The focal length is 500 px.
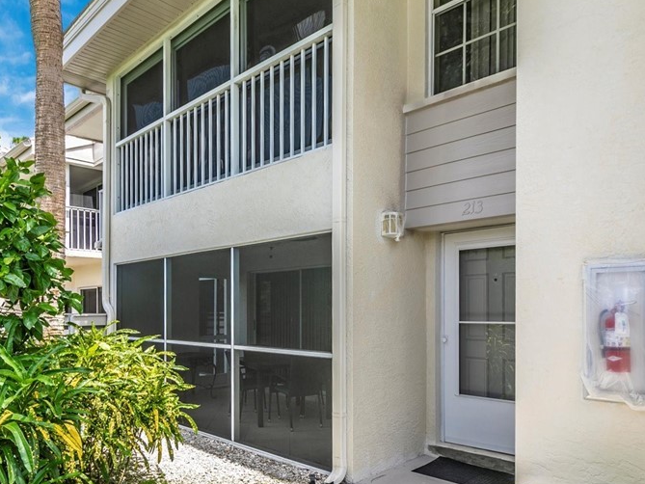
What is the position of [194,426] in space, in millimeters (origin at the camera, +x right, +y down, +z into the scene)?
(-1039, 1493, 3821)

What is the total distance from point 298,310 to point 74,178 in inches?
487

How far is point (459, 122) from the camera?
16.1 ft

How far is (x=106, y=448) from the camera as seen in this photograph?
3220 mm

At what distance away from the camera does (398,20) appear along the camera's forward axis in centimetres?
534

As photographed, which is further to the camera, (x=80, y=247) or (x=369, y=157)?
(x=80, y=247)

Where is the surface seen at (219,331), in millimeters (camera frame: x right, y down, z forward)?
(-1277, 1100, 5930)

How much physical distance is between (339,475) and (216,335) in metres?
2.34

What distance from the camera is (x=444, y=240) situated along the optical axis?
5.35 meters

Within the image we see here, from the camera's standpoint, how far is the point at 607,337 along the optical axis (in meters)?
3.34

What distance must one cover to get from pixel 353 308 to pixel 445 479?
181 centimetres

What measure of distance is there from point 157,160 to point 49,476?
545 cm

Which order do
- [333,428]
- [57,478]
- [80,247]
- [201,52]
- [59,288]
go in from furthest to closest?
1. [80,247]
2. [201,52]
3. [333,428]
4. [59,288]
5. [57,478]

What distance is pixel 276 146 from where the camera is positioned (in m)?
5.54

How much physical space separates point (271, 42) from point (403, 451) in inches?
183

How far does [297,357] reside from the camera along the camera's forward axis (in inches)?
199

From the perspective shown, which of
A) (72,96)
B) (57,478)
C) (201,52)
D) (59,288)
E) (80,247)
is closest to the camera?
(57,478)

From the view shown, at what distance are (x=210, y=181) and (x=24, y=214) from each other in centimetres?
351

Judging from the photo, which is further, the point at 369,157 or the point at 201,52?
the point at 201,52

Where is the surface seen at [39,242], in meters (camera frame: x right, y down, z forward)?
(-1.75, 0.00, 2.92)

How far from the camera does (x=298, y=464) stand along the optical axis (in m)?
4.94

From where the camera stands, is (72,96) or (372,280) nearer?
(372,280)

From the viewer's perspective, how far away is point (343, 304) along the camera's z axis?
4.62 metres
